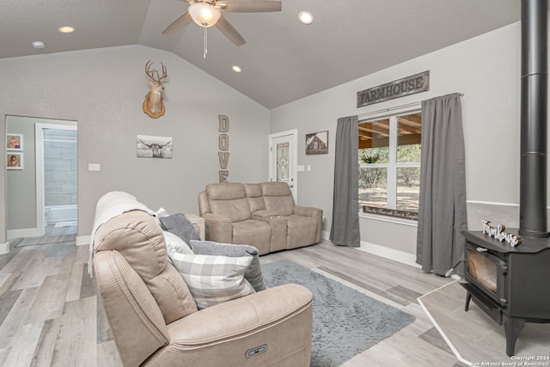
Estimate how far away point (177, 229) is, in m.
2.219
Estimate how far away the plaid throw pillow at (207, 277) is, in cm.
124.1
